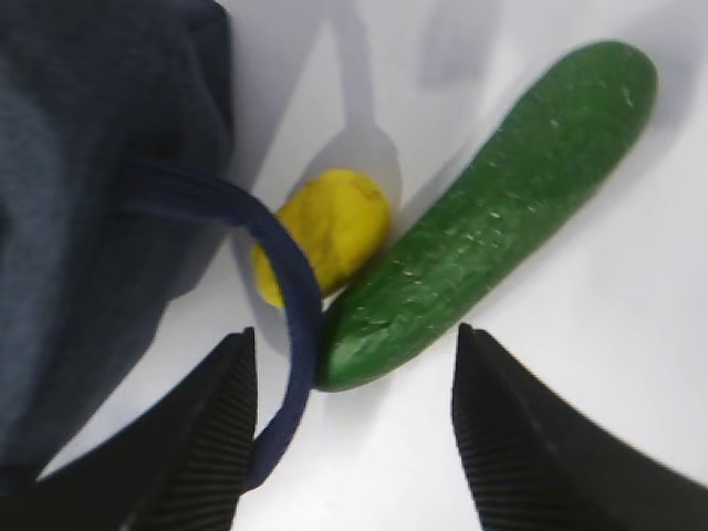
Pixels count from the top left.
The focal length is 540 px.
### Pick the nearer of the spot at pixel (274, 499) and the spot at pixel (467, 188).
The spot at pixel (467, 188).

### Pick the nearer of the spot at pixel (309, 51) and the spot at pixel (249, 389).
The spot at pixel (249, 389).

### Pick the nearer of the spot at pixel (607, 258) and the spot at pixel (169, 309).
The spot at pixel (607, 258).

### please estimate depth for the spot at pixel (558, 322)
22.6 centimetres.

### Next, the distance between the spot at pixel (169, 309) and the spot at pixel (467, 188).
20.9 centimetres.

